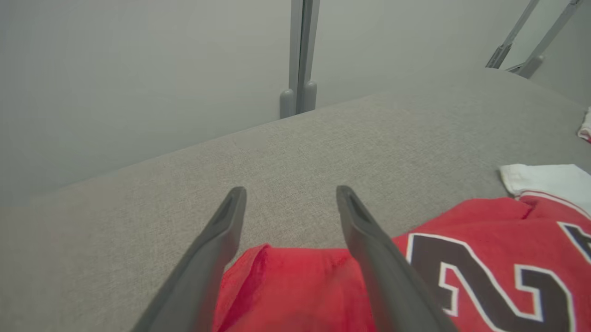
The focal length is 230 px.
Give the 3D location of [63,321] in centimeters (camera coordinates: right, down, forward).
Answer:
(-15.4, 10.6, 13.9)

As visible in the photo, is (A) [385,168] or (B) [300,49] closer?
(A) [385,168]

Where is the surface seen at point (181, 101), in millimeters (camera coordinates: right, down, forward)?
(-233, -125, 462)

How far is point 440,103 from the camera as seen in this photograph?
34.1 centimetres

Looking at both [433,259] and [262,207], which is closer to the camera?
[433,259]

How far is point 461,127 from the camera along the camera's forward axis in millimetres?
296

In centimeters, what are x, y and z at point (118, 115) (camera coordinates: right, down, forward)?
(-33.1, -8.8, 41.5)

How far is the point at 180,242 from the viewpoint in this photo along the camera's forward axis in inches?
7.05

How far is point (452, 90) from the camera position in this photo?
37.9cm

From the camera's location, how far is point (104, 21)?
0.319 meters

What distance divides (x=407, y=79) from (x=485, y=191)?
694 millimetres

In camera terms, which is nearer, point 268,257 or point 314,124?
point 268,257

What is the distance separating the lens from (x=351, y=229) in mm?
81

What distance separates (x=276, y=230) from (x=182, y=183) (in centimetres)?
10.9

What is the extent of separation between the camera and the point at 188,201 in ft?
0.681

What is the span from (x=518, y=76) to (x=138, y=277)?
68.7cm

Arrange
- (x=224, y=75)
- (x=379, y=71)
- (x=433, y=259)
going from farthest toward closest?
(x=379, y=71)
(x=224, y=75)
(x=433, y=259)

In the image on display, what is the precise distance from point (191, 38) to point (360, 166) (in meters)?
0.373

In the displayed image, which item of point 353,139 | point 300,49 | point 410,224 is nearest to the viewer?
point 410,224

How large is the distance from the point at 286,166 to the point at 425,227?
0.440 ft

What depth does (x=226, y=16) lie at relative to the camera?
401 millimetres

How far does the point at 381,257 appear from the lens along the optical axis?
0.067 m

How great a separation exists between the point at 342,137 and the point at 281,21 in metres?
0.331
